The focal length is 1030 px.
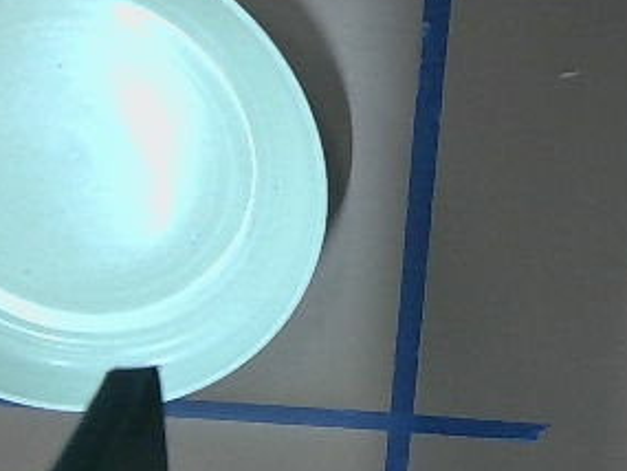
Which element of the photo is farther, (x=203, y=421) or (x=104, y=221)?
(x=203, y=421)

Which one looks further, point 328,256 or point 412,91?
point 328,256

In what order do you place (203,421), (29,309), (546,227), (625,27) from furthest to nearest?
(203,421), (29,309), (546,227), (625,27)

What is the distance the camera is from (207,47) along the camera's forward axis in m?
0.366

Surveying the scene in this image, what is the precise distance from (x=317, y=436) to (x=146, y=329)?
91 mm

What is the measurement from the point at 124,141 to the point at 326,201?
8.1cm

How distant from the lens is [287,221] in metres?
0.391

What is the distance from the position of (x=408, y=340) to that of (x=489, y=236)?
5.9 centimetres

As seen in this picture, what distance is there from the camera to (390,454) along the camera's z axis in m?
0.459

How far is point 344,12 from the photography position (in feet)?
1.199

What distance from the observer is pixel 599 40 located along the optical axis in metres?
0.361

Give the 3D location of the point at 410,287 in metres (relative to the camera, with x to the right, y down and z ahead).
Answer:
(0.039, 0.021, 0.418)

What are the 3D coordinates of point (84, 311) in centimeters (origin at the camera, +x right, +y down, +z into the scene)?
(-9.2, 3.0, 42.8)

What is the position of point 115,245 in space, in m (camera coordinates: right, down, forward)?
(-0.077, 0.003, 0.413)

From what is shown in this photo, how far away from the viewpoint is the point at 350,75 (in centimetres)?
37.7

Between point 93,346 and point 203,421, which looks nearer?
point 93,346

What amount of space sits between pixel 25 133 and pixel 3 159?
0.015 m

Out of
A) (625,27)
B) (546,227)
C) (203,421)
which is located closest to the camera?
(625,27)

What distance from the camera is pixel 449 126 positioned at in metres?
0.383

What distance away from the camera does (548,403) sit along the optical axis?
0.438 meters

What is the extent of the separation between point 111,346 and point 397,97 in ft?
0.510

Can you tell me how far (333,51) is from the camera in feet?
1.223

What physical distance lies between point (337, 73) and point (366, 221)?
2.44 inches
